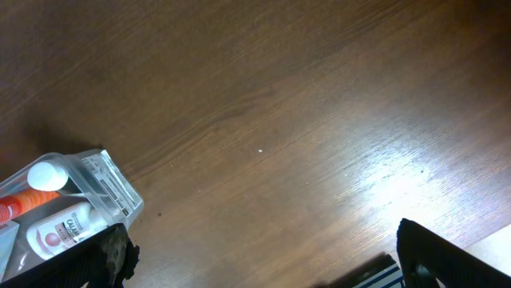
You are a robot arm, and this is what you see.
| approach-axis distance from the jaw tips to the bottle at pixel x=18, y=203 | 17.1 cm |
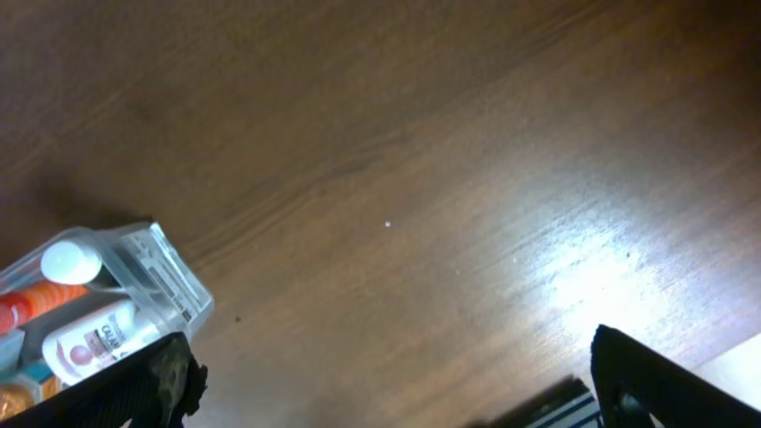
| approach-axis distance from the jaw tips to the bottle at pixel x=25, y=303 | 17.2 cm |
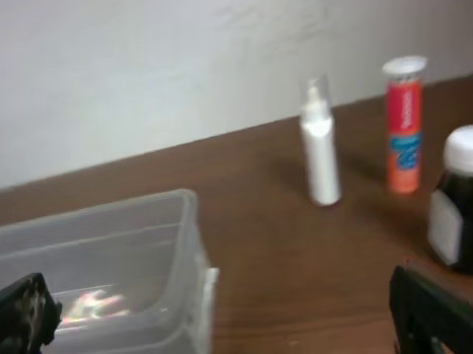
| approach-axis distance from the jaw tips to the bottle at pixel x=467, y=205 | 12.7 cm |
